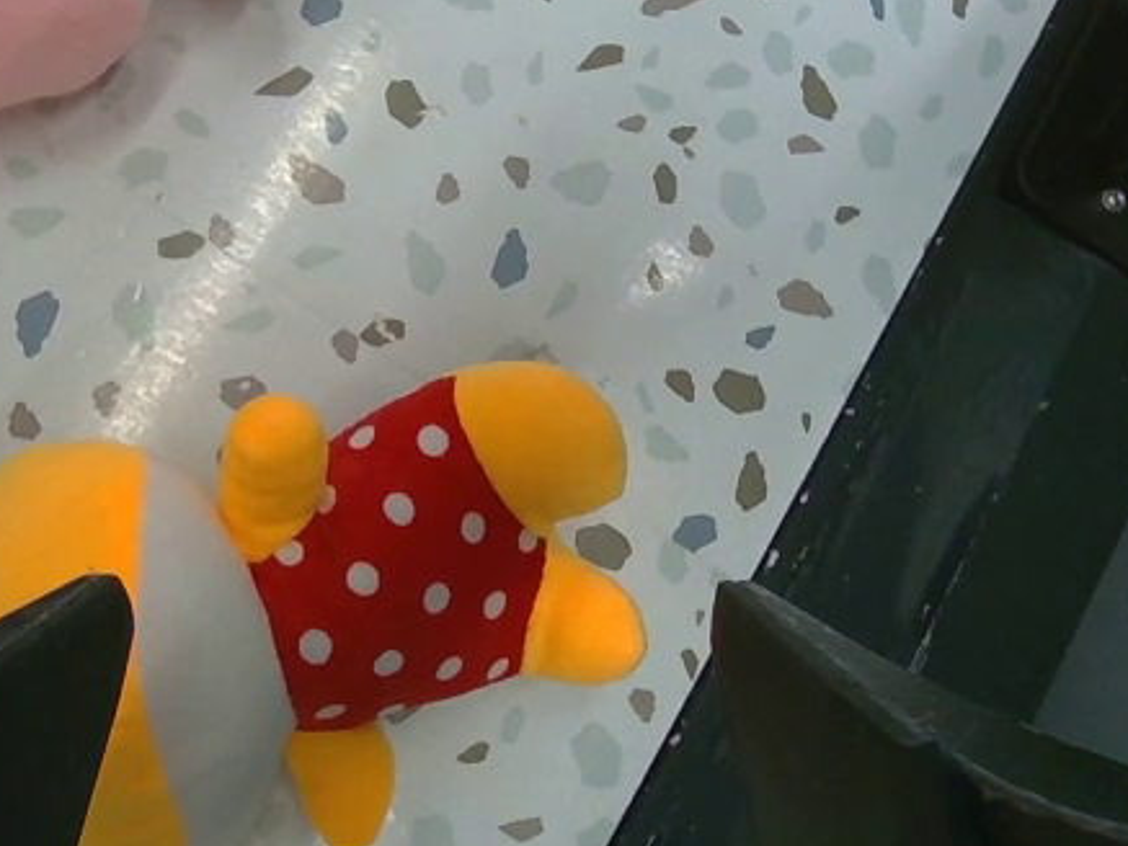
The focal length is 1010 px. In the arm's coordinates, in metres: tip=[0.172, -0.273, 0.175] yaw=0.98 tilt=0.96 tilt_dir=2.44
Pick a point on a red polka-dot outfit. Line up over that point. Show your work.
Red polka-dot outfit: pixel (401, 597)
Where the gripper would land: (369, 575)
Gap right in the image ≈ 0.007 m
Gap up in the image ≈ -0.005 m
Image right, in the arm's axes = (cos(yaw), sin(yaw)) = (cos(0.98), sin(0.98)) = (0.557, 0.830)
Image up, in the arm's axes = (-sin(yaw), cos(yaw)) = (-0.830, 0.557)
Move = gap right * image right + gap up * image up = 0.007 * (0.557, 0.830) + (-0.005) * (-0.830, 0.557) = (0.008, 0.003) m
New position = tip + move = (0.172, -0.273) + (0.008, 0.003) = (0.180, -0.270) m
Length of the move = sqrt(0.008^2 + 0.003^2) = 0.009 m
Lined up already (within 0.02 m)? 0.009 < 0.02, so yes
